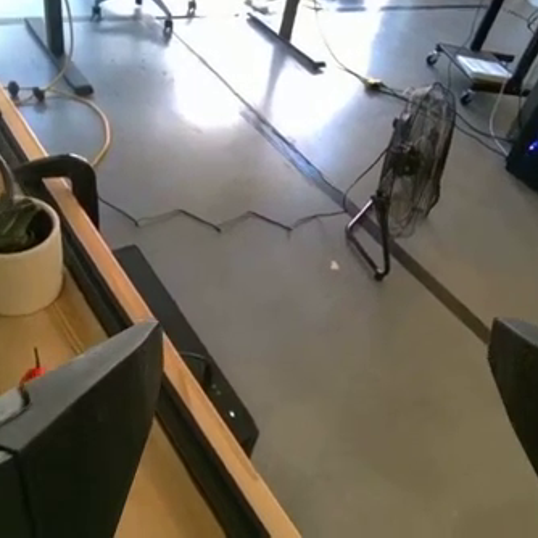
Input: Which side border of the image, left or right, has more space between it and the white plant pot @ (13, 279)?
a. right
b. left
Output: a
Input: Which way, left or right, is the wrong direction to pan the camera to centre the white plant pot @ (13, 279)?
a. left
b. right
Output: b
